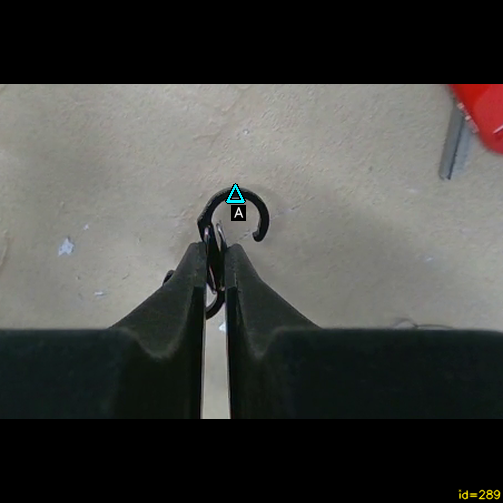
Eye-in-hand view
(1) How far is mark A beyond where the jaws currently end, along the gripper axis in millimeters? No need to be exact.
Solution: approximately 24 mm
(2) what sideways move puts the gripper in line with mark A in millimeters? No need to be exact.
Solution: 7 mm to the right
